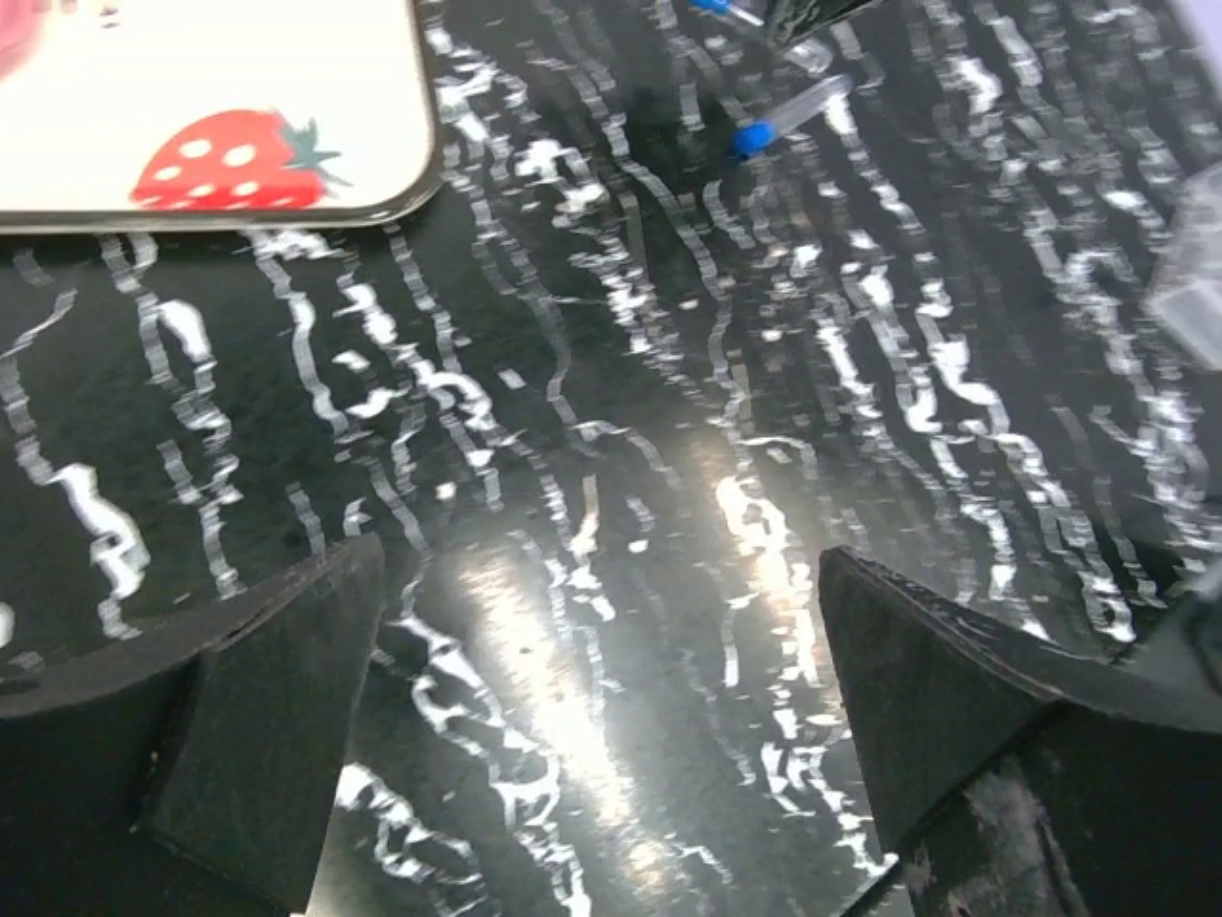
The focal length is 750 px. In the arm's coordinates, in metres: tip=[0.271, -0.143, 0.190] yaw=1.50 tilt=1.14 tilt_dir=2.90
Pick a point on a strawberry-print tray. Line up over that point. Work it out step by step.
Strawberry-print tray: pixel (155, 113)
Going straight down, the gripper lands at: (457, 608)
Error right in the picture ≈ -0.138 m
Error up in the picture ≈ 0.196 m
Picture right, in the arm's axes = (cos(yaw), sin(yaw)) = (cos(1.50), sin(1.50)) = (0.071, 0.997)
Picture up, in the arm's axes = (-sin(yaw), cos(yaw)) = (-0.997, 0.071)
Move = error right × picture right + error up × picture up = -0.138 × (0.071, 0.997) + 0.196 × (-0.997, 0.071) = (-0.205, -0.124) m
Target = tip + move = (0.271, -0.143) + (-0.205, -0.124) = (0.066, -0.267) m
Length of the move = √((-0.205)² + (-0.124)²) = 0.240 m
Already lined up (within 0.02 m)? 0.240 ≥ 0.02, so no
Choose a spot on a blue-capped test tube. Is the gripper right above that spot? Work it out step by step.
Blue-capped test tube: pixel (753, 138)
Going straight down, the gripper lands at: (457, 608)
Error right in the picture ≈ 0.139 m
Error up in the picture ≈ 0.253 m
Picture right, in the arm's axes = (cos(yaw), sin(yaw)) = (cos(1.50), sin(1.50)) = (0.071, 0.997)
Picture up, in the arm's axes = (-sin(yaw), cos(yaw)) = (-0.997, 0.071)
Move = error right × picture right + error up × picture up = 0.139 × (0.071, 0.997) + 0.253 × (-0.997, 0.071) = (-0.242, 0.157) m
Target = tip + move = (0.271, -0.143) + (-0.242, 0.157) = (0.029, 0.014) m
Length of the move = √((-0.242)² + 0.157²) = 0.288 m
Lined up (within 0.02 m)? 0.288 ≥ 0.02, so no
